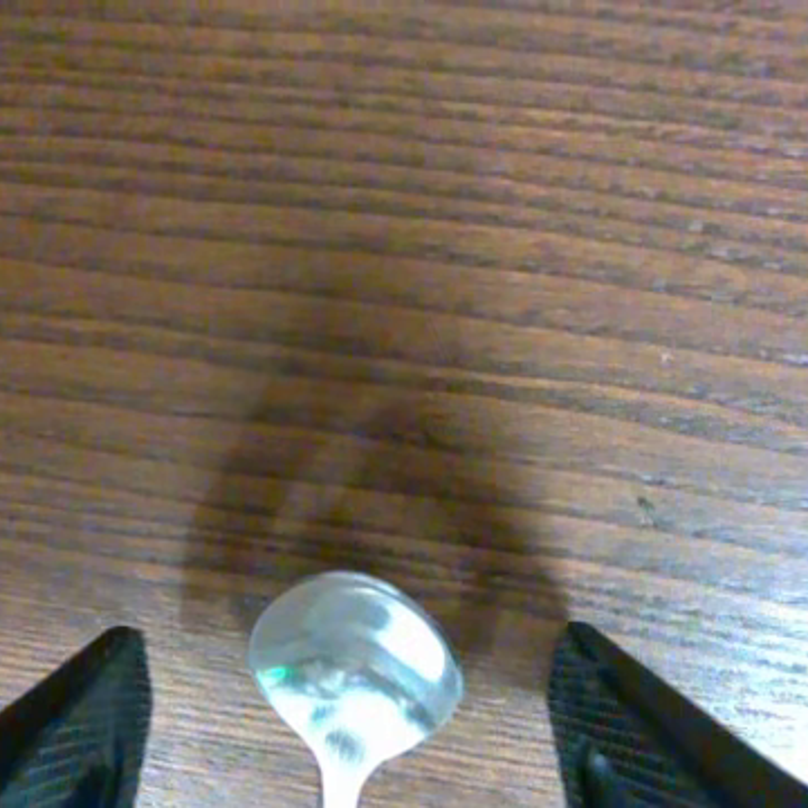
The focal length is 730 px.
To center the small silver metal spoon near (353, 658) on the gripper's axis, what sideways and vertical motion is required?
right by 0.1 cm, then up by 0.8 cm
